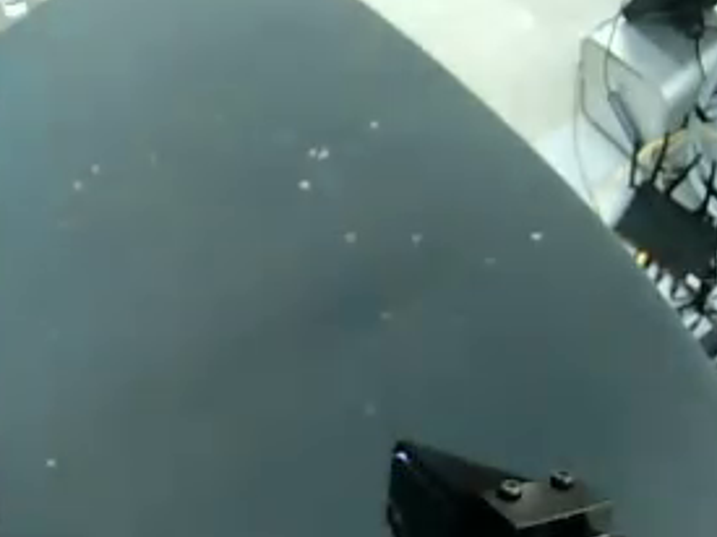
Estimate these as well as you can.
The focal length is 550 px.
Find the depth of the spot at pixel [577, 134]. About 108.8 cm.
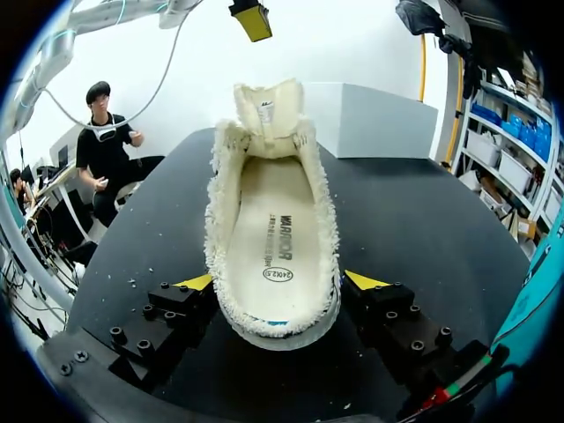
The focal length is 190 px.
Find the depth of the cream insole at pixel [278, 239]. About 11.3 cm.
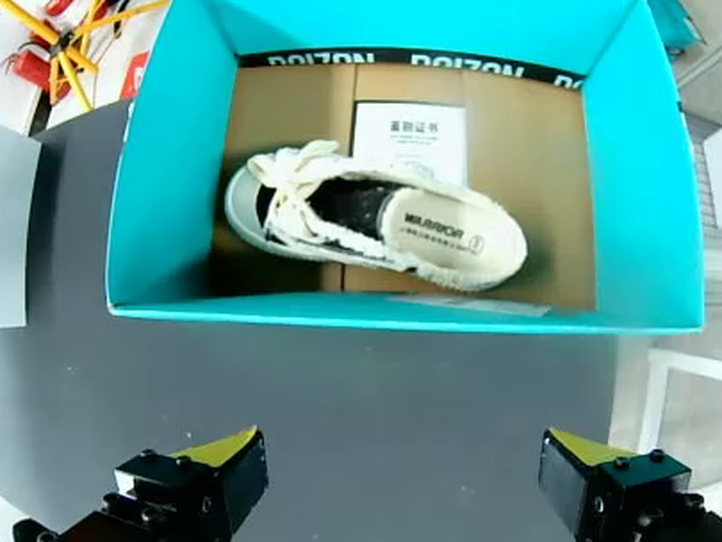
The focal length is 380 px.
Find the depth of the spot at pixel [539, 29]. About 27.1 cm.
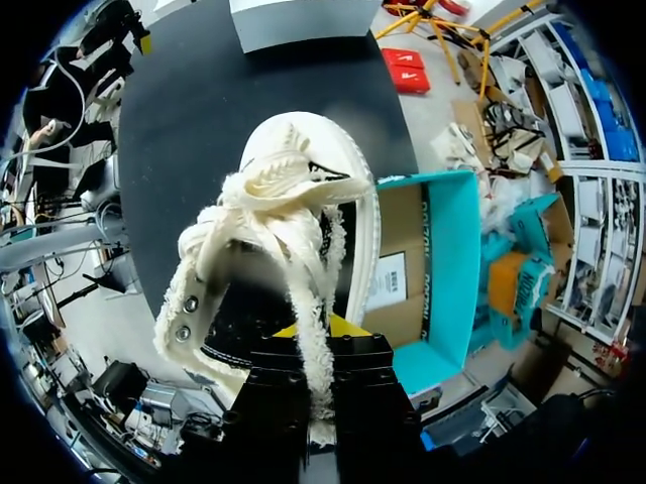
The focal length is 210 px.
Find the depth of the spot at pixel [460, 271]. About 32.2 cm.
